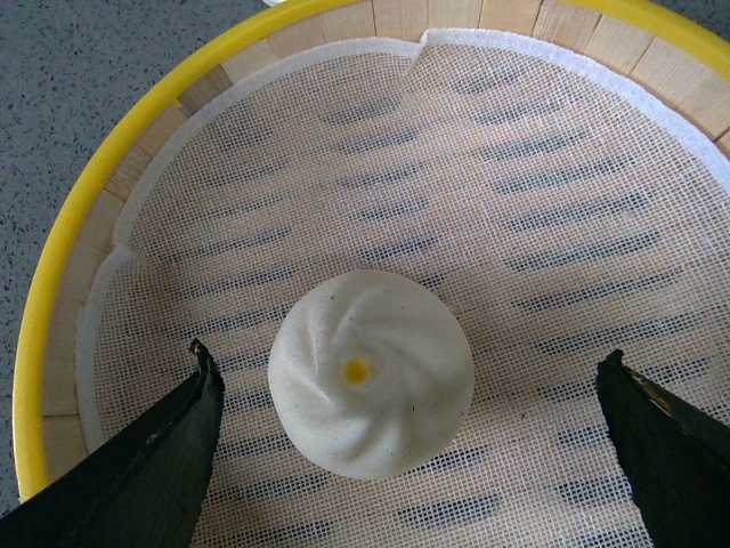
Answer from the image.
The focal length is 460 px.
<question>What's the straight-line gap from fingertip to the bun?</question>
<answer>11 mm</answer>
